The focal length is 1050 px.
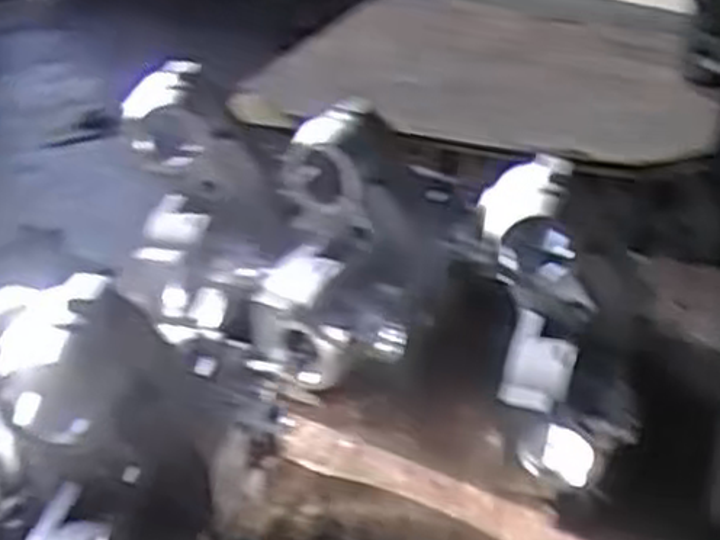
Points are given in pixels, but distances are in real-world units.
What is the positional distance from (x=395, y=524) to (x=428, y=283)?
1.391 ft

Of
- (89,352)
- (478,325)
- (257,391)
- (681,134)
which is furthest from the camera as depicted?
(681,134)

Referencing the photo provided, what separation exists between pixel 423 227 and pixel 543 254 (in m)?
0.308

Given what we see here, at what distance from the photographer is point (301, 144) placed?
1418 millimetres

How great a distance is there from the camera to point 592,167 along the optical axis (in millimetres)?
2000

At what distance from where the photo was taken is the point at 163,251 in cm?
149.9

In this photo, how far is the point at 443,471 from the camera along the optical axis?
1280 millimetres

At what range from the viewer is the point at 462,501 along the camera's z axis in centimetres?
122.5

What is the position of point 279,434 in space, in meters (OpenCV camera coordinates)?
(-0.087, 0.186, 1.206)

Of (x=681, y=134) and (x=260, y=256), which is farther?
(x=681, y=134)

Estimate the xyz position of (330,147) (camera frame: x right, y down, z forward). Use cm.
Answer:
(-3.4, -15.9, 141.0)

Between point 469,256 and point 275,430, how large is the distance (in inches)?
18.92

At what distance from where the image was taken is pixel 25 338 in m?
1.015

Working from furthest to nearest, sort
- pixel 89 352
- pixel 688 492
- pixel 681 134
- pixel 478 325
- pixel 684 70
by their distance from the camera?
pixel 684 70, pixel 681 134, pixel 478 325, pixel 688 492, pixel 89 352

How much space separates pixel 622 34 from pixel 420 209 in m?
1.496

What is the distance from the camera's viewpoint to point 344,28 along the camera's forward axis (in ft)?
8.886

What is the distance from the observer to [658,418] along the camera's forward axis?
53.79 inches

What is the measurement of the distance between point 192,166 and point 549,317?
61.5cm

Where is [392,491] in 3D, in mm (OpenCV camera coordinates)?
(40, 264, 1251)

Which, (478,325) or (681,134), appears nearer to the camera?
(478,325)

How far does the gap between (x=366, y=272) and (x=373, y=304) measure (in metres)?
0.054

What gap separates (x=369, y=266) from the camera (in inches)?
58.60

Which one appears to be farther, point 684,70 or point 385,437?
point 684,70
